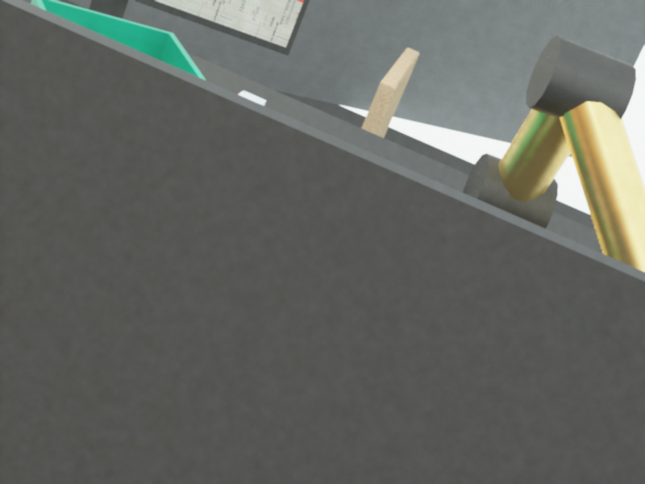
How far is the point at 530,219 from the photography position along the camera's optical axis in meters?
1.493

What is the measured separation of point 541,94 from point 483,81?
4.989 m

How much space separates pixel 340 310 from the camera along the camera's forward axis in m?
0.813

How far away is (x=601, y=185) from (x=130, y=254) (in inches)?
27.34

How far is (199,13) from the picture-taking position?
194.2cm

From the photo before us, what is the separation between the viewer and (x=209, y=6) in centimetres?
193.8

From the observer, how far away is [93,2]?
1.929m

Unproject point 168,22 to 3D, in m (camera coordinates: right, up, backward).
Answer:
(-0.682, 0.972, -5.324)

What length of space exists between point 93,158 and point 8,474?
262 mm

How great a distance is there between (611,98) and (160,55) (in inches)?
25.55

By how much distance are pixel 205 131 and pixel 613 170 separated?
2.267 feet

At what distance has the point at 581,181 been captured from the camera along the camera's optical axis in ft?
4.530

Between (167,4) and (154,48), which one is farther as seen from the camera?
(167,4)

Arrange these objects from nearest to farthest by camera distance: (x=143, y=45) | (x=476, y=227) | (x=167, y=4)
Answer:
(x=476, y=227), (x=143, y=45), (x=167, y=4)

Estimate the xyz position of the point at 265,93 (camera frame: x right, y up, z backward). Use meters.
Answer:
(-0.106, 0.277, -2.232)

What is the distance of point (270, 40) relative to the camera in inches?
77.58

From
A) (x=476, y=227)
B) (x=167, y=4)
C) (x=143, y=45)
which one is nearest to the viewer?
(x=476, y=227)

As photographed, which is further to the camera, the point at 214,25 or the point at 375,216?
the point at 214,25

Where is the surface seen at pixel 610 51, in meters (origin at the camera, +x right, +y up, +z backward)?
(1.578, 1.044, -6.565)

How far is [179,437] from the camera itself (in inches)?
34.13

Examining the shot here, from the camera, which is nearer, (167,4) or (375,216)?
(375,216)

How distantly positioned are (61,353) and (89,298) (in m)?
0.050

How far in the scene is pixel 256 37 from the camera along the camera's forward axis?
6.453 feet
